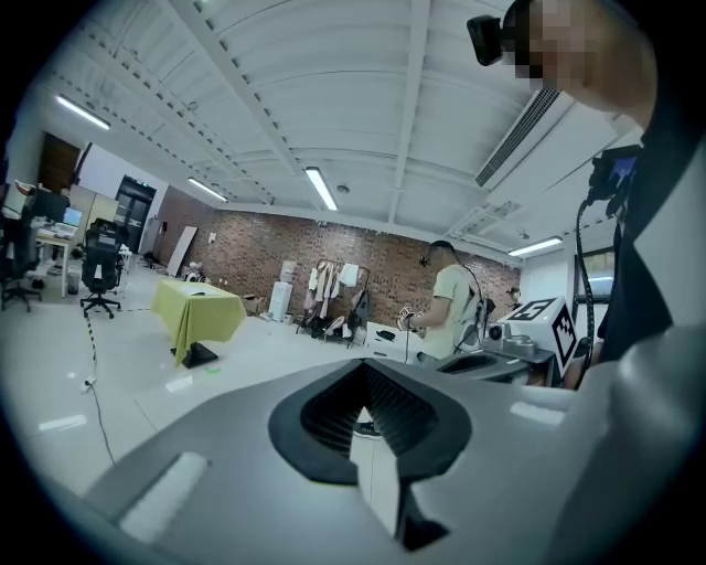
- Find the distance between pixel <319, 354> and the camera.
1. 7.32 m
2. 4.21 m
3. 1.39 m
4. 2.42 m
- 4
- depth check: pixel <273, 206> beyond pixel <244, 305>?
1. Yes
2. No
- 1
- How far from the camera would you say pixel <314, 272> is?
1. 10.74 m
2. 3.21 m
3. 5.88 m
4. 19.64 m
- 2
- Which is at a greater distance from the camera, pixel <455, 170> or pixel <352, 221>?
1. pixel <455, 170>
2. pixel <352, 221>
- 2
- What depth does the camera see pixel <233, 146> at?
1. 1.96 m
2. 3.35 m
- 1
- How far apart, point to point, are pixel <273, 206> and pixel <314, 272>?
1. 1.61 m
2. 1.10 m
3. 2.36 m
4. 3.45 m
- 3
